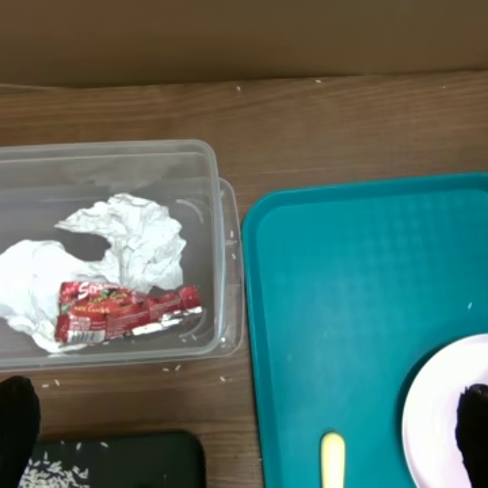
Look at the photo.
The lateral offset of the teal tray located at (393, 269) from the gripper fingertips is 15.0 cm to the right.
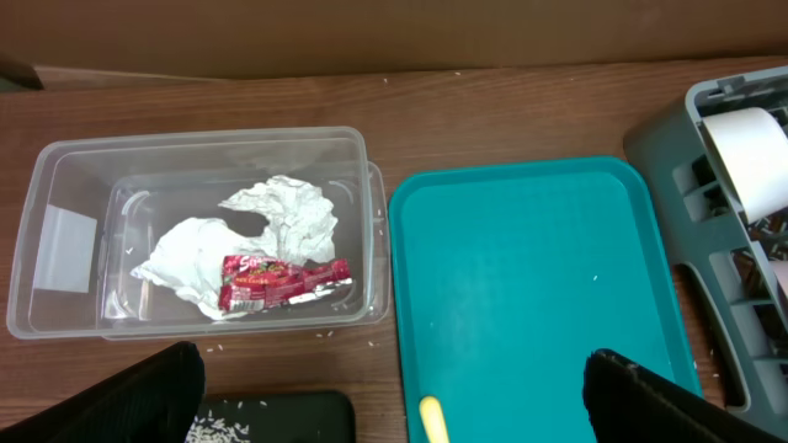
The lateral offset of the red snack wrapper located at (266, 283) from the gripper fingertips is 13.5 cm to the left.
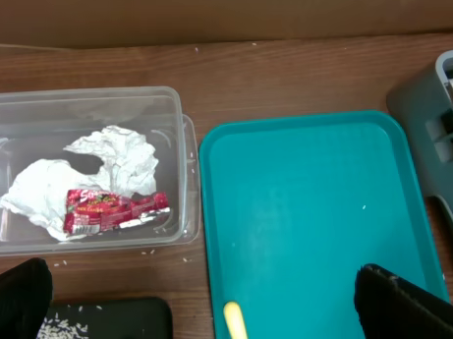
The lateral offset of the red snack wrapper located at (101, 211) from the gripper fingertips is 13.5 cm to the left.
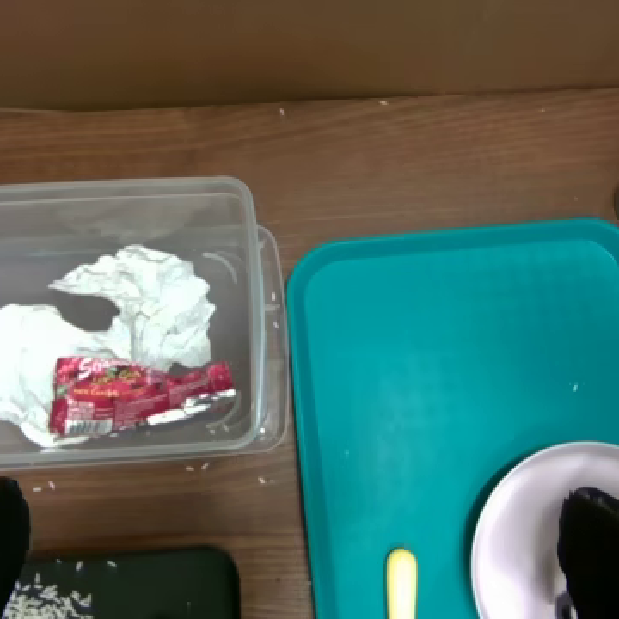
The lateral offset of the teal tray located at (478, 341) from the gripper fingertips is 15.0 cm to the right.
